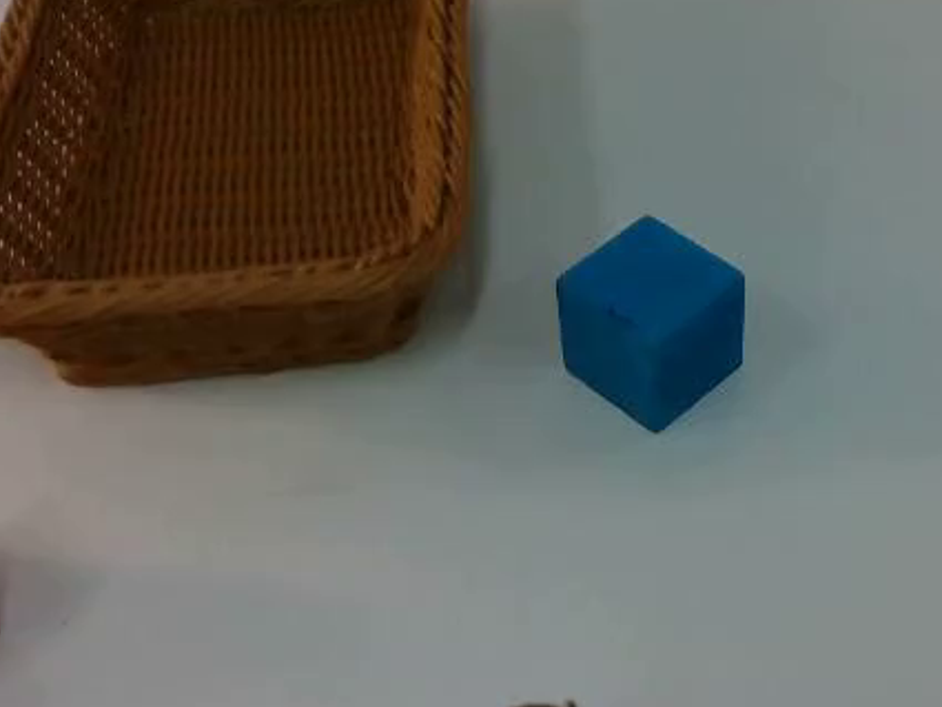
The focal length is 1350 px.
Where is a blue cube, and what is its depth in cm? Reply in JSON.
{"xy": [650, 306], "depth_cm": 47.4}
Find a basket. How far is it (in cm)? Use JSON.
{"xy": [207, 173], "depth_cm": 59.1}
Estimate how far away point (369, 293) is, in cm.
46.6
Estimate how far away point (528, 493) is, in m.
0.485
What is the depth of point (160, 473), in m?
0.498
